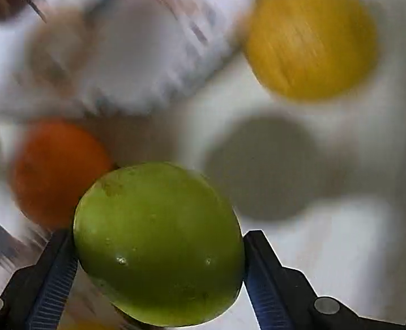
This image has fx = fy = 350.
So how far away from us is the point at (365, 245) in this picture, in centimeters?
17.1 centimeters
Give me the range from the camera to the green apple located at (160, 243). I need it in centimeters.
9.9 centimeters
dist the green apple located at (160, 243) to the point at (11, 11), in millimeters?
214 millimeters
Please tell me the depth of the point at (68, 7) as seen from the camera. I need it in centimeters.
21.4 centimeters
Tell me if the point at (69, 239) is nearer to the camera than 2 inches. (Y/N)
N
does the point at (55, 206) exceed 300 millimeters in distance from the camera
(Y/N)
N
